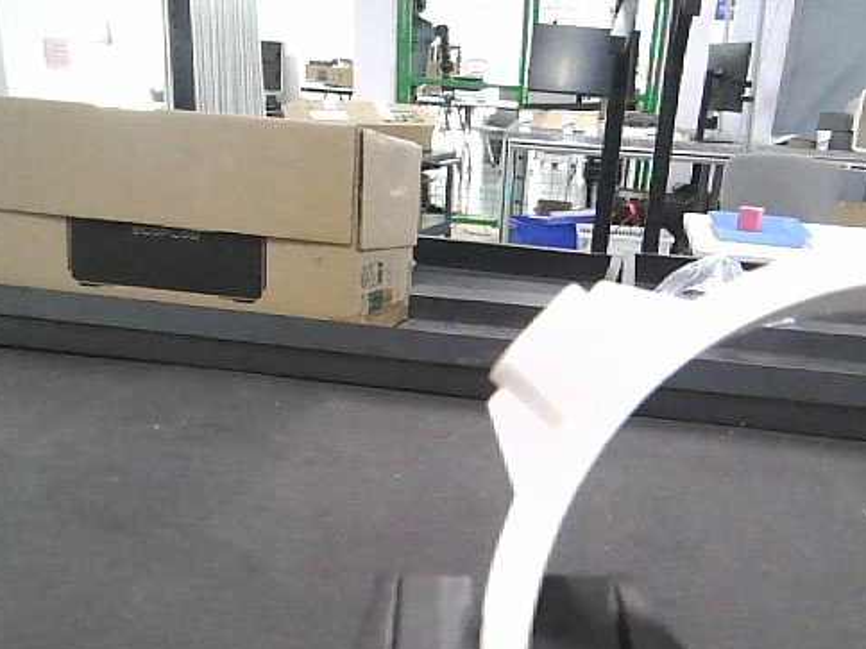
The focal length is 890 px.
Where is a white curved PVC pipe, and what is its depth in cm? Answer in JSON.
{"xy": [605, 344], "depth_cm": 12.9}
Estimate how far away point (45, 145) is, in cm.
103.2
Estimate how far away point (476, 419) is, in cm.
97.5
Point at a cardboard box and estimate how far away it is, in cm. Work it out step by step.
Position in the image: (185, 206)
Edges: (185, 303), (200, 112)
Apparent span = sqrt((200 - 185)**2 + (303 - 112)**2) = 192 px
True span ~ 22.1 cm
Depth = focal length * true span / apparent span = 890 * 22.1 / 192 = 102.4 cm
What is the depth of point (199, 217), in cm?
103.1
